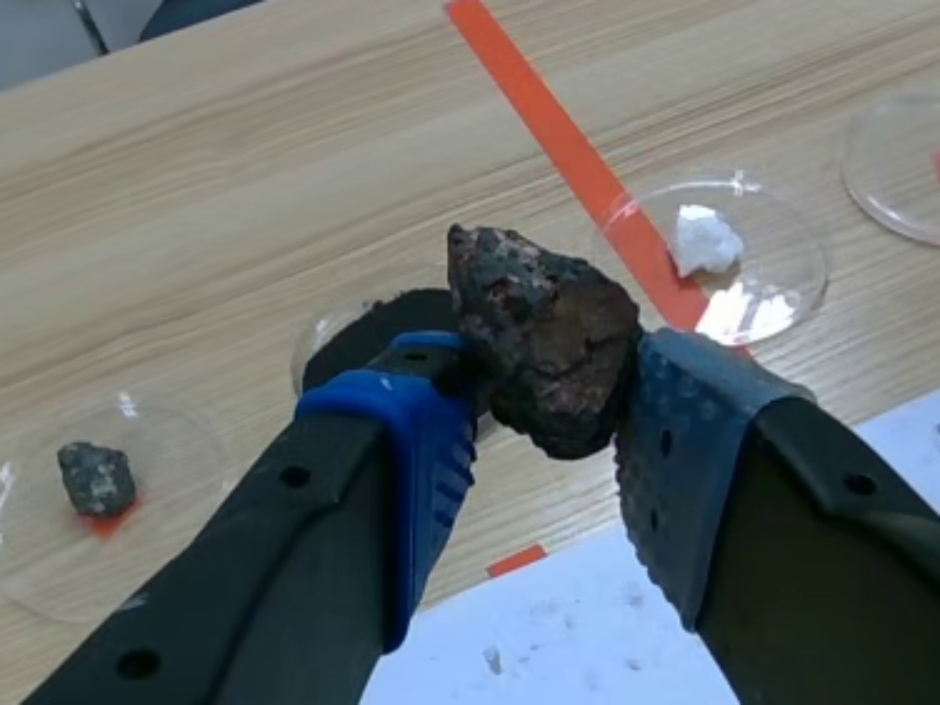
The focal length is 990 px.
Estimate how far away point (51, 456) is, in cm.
38.0
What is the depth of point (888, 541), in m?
0.089
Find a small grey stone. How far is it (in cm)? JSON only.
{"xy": [96, 481], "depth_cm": 34.7}
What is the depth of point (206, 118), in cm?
49.6
